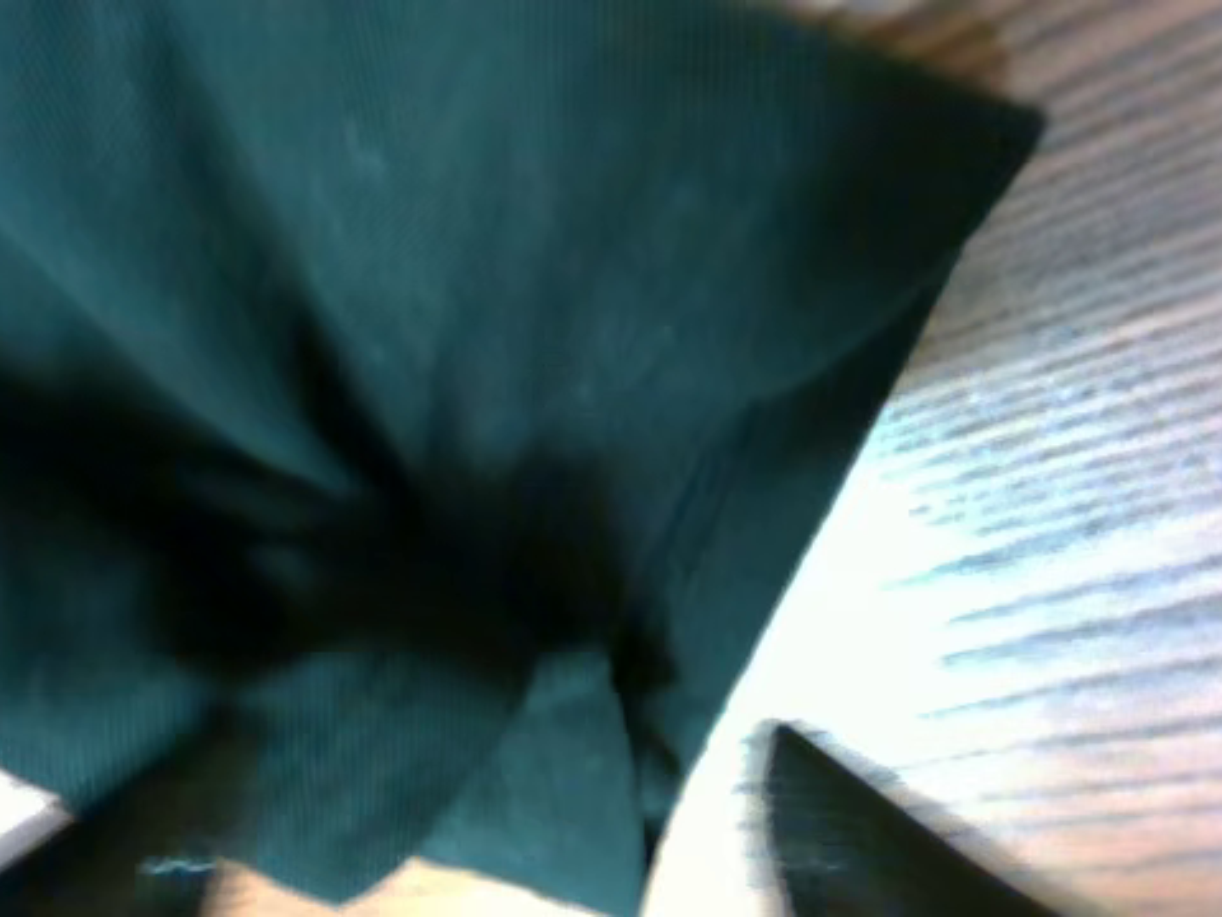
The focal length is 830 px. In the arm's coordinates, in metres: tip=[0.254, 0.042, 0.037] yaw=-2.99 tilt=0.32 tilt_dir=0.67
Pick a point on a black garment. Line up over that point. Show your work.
Black garment: pixel (301, 342)
Going straight down, the gripper lands at: (570, 533)
Gap right in the picture ≈ -0.042 m
Gap up in the picture ≈ 0.027 m
Picture right, in the arm's axes = (cos(yaw), sin(yaw)) = (cos(-2.99), sin(-2.99)) = (-0.989, -0.151)
Picture up, in the arm's axes = (-sin(yaw), cos(yaw)) = (0.151, -0.989)
Move = gap right × picture right + gap up × picture up = -0.042 × (-0.989, -0.151) + 0.027 × (0.151, -0.989) = (0.046, -0.020) m
Target = tip + move = (0.254, 0.042) + (0.046, -0.020) = (0.300, 0.022) m
Distance to move = √(0.046² + (-0.020)²) = 0.050 m
Lined up already (within 0.02 m)? 0.050 ≥ 0.02, so no
